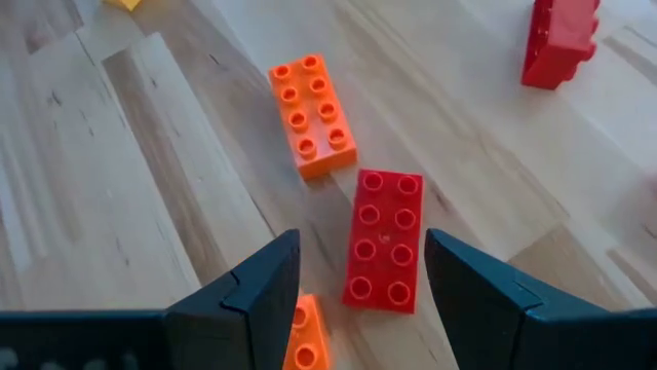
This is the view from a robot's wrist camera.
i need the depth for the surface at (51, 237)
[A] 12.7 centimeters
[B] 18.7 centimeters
B

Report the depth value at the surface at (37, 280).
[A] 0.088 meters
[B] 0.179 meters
B

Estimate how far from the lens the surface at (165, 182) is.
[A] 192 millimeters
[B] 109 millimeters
A

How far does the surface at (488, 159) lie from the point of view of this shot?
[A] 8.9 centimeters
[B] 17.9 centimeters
B

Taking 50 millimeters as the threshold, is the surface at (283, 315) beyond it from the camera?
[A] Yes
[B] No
A

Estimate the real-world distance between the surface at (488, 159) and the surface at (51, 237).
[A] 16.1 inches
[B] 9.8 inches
B

